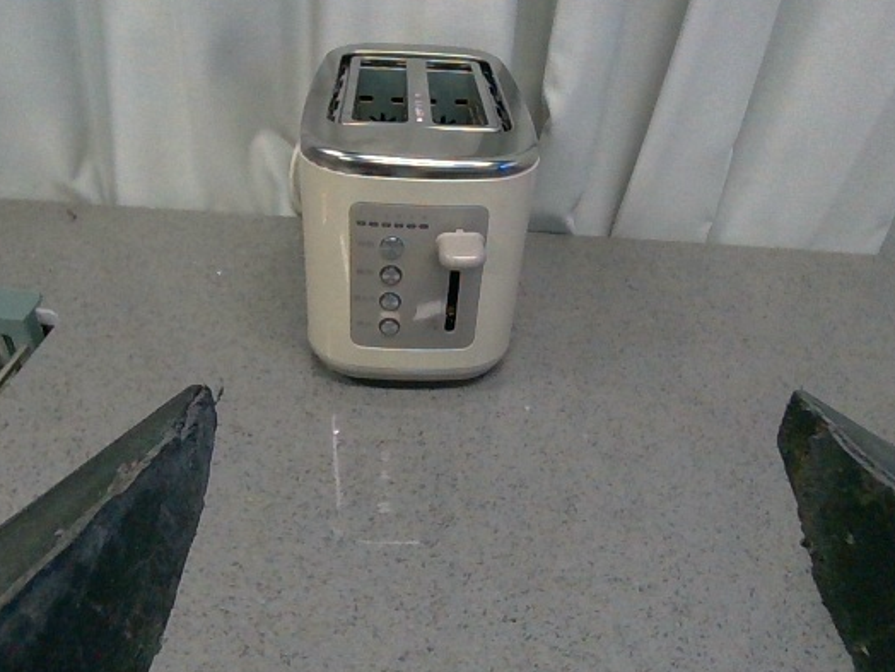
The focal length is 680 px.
- the cream toaster seen at (x=378, y=185) depth: 40.1 cm.
- the cream toaster seen at (x=378, y=185) lateral side: Left.
